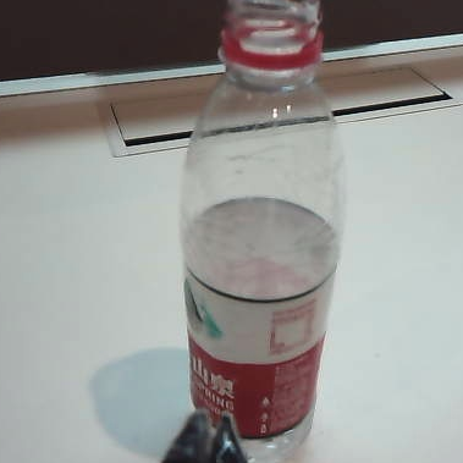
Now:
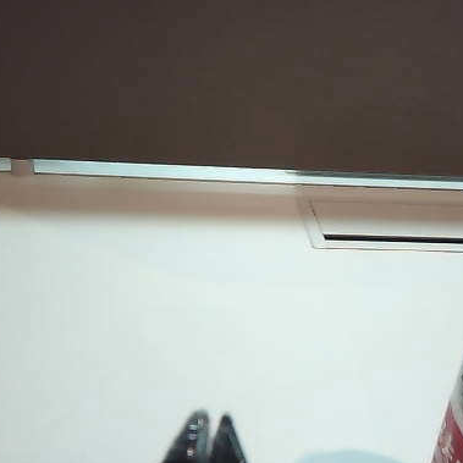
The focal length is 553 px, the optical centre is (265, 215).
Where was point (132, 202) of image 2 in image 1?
out of view
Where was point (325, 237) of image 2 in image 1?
[126, 143]
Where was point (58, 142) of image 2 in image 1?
out of view
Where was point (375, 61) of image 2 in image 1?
out of view
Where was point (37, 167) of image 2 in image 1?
out of view
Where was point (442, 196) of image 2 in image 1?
hidden
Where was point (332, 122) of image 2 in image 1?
[116, 16]
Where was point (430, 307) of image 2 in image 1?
hidden
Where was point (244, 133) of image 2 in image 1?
[20, 40]
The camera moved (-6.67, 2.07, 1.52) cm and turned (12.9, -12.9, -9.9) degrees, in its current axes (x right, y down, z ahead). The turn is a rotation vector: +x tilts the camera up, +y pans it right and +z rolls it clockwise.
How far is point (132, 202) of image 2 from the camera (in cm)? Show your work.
In image 1: out of view, so can't triangulate
Depth by eye ≈ 57.5 cm
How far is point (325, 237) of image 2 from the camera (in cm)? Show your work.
In image 1: (126, 143)
Lens distortion: small
With the camera's turn undone = (126, 143) rotated by (-12.9, 12.9, 9.9) degrees = (257, 257)
Disparity in x = 257 - 325 = -68 px
Pixels from centre = 257 - 265 = -8 px
Depth = (focal length · move right - pixels from centre · move ahead) / disparity = (553 · (-6.67) - (-8) · 1.52) / (-68) = (-3688.51 - (-12.16)) / (-68) = -3676.35 / (-68) = 54.1 cm
